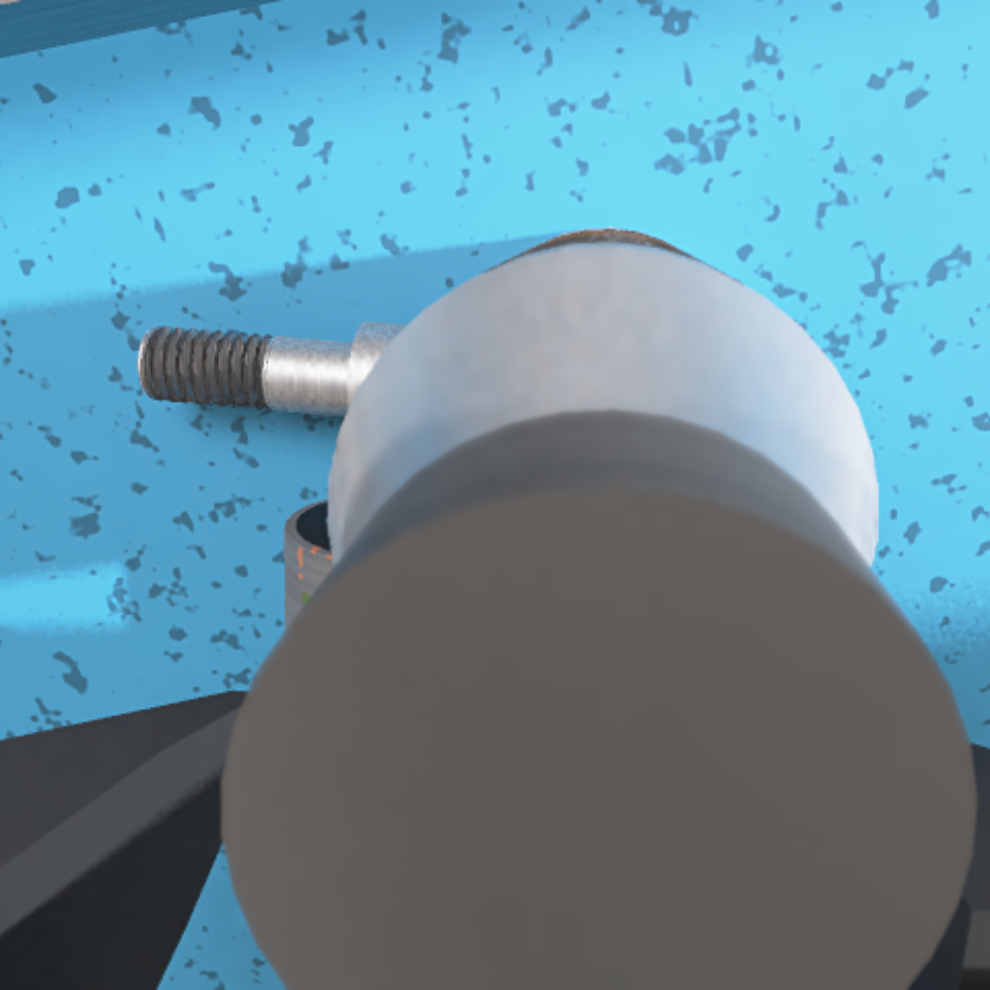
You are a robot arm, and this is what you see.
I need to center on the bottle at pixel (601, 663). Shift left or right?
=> right
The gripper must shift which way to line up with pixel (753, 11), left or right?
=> right
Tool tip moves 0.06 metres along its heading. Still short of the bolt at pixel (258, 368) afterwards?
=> No.
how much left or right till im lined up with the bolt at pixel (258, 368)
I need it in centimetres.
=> left: 4.4
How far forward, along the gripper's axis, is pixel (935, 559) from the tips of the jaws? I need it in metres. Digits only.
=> 0.045
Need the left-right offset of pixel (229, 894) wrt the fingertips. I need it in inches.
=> left: 2.7
